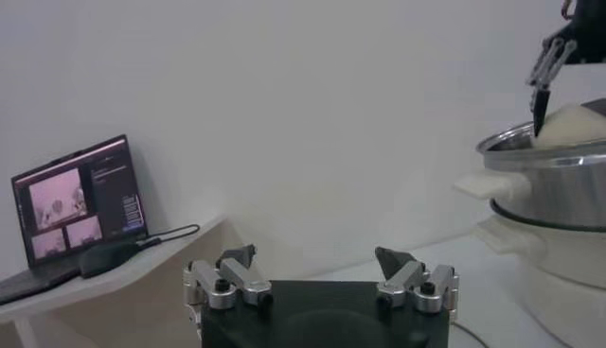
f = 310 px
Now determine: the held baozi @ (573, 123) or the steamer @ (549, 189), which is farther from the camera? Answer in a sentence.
The held baozi is further away.
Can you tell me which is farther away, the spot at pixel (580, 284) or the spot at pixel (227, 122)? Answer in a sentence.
The spot at pixel (227, 122) is further.
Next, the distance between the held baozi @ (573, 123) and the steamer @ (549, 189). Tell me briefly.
About 15.3cm, straight-line.
